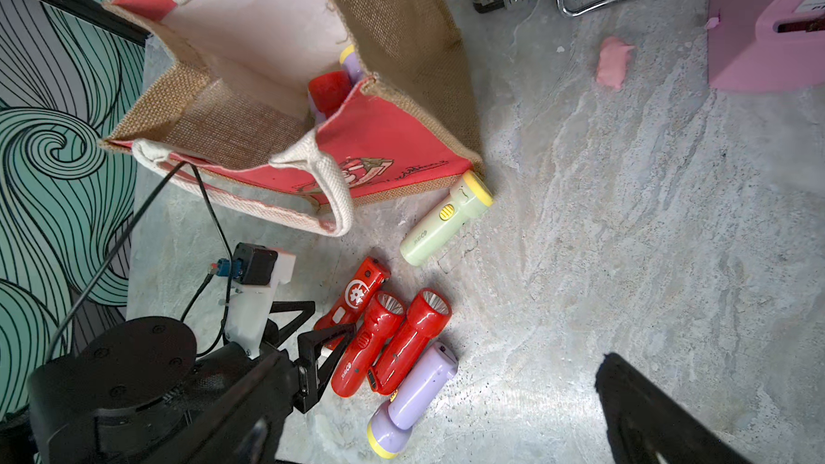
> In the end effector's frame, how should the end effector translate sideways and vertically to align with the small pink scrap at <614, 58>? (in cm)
18.0 centimeters right, 6.2 centimeters up
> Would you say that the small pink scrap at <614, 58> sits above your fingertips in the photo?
yes
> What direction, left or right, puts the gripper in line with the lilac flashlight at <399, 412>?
left
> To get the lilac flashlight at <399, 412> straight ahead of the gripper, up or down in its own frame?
down
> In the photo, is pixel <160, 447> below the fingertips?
yes
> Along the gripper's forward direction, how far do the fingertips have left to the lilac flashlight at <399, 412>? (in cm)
roughly 14.2 centimeters
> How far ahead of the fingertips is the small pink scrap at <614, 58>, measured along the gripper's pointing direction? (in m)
roughly 0.281 meters
